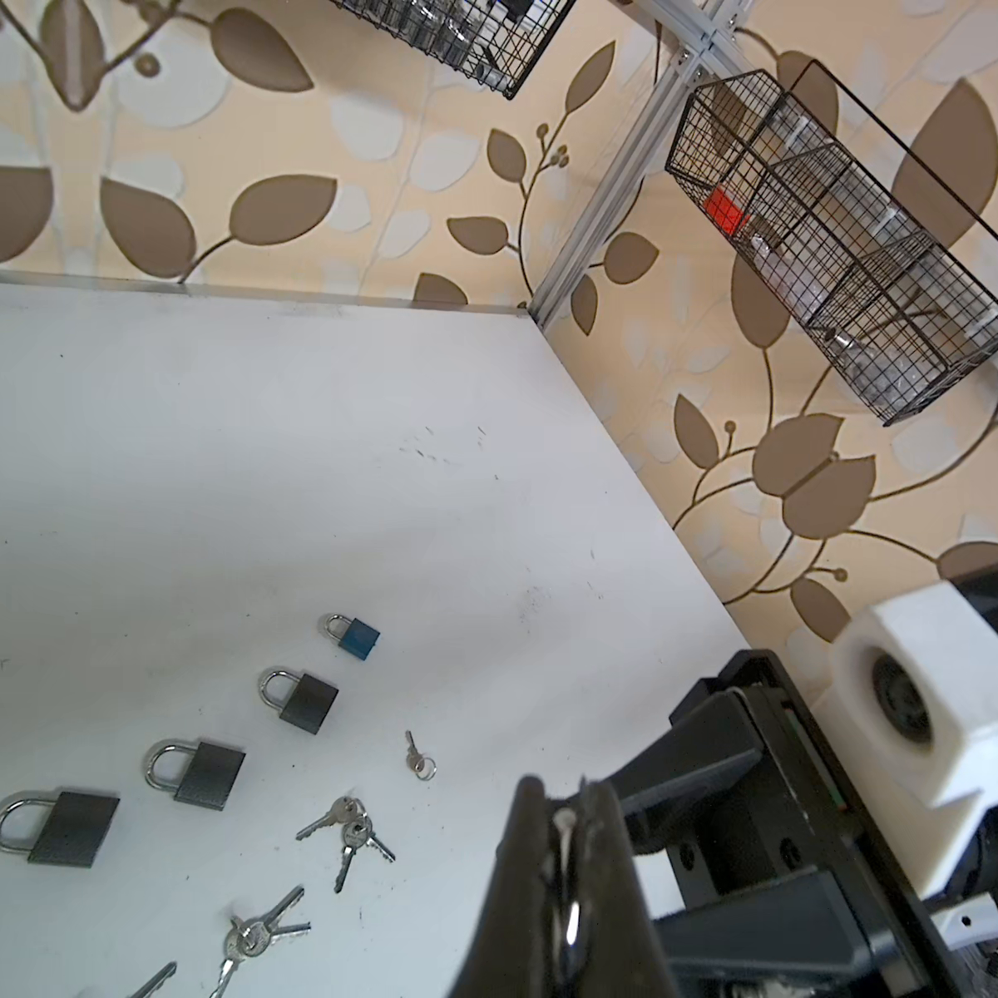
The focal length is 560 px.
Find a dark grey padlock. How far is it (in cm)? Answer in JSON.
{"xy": [307, 704], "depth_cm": 39.9}
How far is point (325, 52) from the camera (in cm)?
49.6
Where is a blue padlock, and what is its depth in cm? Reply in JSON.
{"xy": [357, 635], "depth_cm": 44.8}
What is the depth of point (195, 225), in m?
0.55
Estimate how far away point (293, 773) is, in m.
0.38
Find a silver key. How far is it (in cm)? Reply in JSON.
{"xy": [346, 808], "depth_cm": 38.5}
